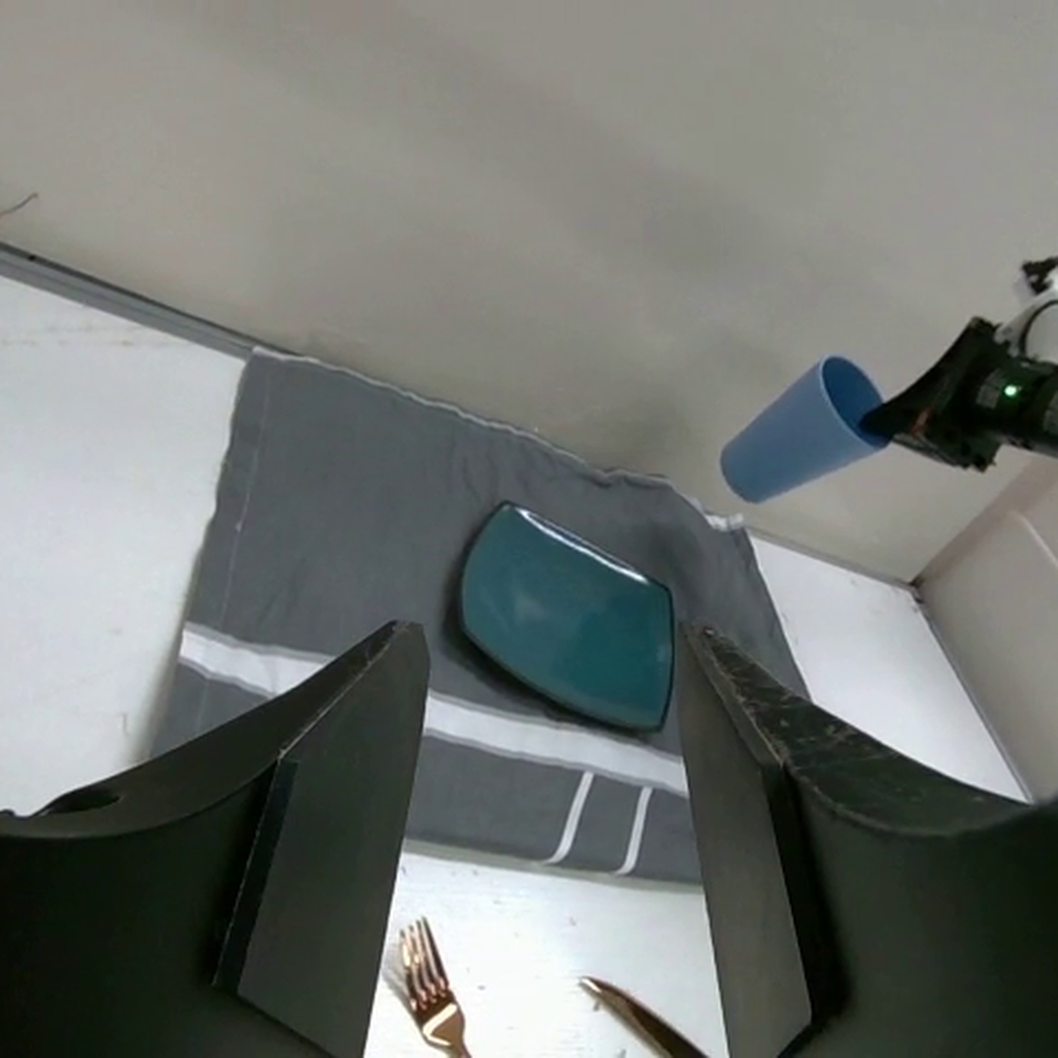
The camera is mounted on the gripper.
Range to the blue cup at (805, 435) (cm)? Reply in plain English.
From the viewpoint of this photo, the blue cup at (805, 435) is 66.6 centimeters away.
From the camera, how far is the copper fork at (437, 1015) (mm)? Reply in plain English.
The range from the camera to the copper fork at (437, 1015) is 425 millimeters.
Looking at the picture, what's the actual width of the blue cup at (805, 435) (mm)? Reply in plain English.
Measured across, the blue cup at (805, 435) comes to 70 millimeters.
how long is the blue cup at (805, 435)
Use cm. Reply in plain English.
The longest visible dimension of the blue cup at (805, 435) is 13.9 centimeters.
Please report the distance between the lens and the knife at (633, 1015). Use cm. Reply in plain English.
The knife at (633, 1015) appears at a camera distance of 48.1 centimeters.
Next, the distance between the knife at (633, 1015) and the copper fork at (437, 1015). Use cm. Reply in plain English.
The direct distance between the knife at (633, 1015) and the copper fork at (437, 1015) works out to 12.0 centimeters.
